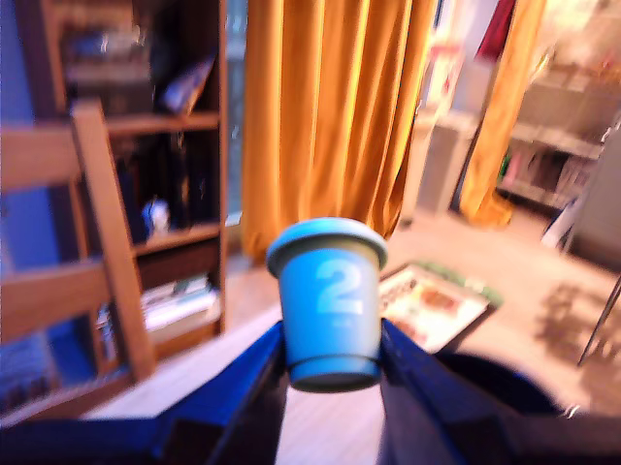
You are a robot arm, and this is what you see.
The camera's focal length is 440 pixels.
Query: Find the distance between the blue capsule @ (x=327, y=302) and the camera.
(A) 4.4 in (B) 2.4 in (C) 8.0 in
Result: A
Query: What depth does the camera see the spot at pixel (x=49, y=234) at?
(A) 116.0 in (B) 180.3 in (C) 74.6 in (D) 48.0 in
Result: D
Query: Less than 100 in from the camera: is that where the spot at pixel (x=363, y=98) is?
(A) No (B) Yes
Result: B
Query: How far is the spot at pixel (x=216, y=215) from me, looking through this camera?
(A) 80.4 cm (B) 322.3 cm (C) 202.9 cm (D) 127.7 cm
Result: D
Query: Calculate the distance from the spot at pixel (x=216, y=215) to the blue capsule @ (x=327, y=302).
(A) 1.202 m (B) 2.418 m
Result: A
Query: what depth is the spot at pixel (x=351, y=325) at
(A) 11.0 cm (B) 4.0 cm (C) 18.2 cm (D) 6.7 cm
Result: A
